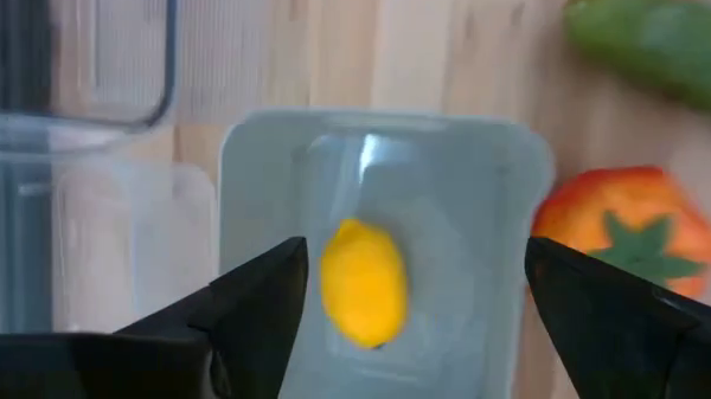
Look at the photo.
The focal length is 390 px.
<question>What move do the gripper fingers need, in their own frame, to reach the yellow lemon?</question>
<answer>It's 2.0 cm left, 6.0 cm down and 7.7 cm forward.</answer>
